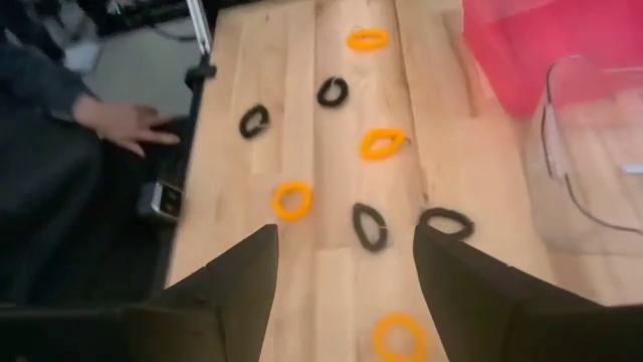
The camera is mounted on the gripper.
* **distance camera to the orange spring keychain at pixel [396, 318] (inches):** 13.5
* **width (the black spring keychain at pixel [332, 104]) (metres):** 0.045
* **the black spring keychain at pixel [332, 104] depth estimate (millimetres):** 475
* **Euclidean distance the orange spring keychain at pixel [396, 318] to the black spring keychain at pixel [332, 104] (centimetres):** 29.6
